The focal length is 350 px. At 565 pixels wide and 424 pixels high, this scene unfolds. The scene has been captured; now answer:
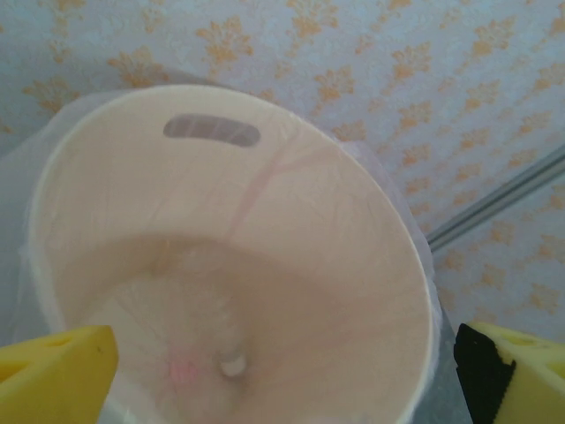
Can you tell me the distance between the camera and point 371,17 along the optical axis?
358mm

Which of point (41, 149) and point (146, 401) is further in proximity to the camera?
point (146, 401)

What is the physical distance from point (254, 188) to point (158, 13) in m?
0.187

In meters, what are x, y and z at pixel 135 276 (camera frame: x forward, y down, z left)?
(0.435, 0.081, 0.179)

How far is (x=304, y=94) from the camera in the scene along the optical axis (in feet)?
1.397

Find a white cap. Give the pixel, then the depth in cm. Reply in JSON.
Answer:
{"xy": [233, 365], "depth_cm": 42.8}

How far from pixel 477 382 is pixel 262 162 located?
0.284 metres

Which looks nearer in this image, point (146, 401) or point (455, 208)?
point (146, 401)

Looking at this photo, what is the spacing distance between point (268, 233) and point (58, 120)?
25.0 centimetres

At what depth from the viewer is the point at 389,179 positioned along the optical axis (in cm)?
61.1

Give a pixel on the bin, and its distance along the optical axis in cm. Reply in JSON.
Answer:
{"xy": [265, 222], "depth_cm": 39.2}

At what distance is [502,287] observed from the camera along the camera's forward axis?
70.0cm

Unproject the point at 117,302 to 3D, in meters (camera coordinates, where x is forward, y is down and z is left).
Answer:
(0.424, 0.110, 0.197)

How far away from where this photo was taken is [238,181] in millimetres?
362

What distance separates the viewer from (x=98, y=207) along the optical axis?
272 millimetres

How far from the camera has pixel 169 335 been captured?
431 mm

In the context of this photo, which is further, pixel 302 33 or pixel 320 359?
pixel 302 33

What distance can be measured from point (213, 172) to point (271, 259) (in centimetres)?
12.8

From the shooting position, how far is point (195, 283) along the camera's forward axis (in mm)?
475
